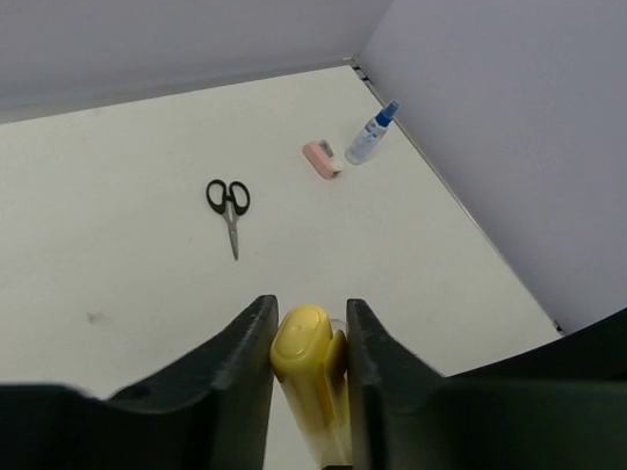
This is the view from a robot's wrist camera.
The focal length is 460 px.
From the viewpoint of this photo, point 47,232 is 48.9 cm away.
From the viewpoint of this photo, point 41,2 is 48.1 cm away.
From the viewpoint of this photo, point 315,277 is 60.6 cm away.
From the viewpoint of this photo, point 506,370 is 16.4 cm away.
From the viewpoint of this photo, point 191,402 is 6.2 cm away.
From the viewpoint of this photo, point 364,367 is 8.8 cm away.
